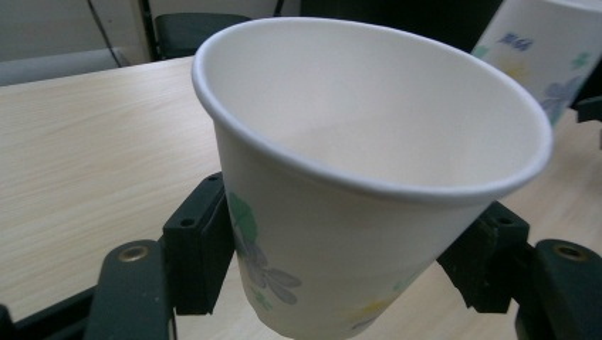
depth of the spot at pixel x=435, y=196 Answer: 4.1 centimetres
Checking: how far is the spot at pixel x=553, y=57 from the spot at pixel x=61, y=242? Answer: 32.0 centimetres
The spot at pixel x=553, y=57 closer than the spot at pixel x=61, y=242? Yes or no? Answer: yes
